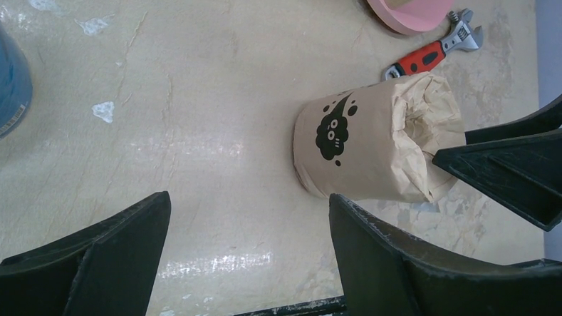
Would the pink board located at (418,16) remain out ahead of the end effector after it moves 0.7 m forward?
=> no
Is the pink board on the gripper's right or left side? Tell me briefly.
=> The answer is right.
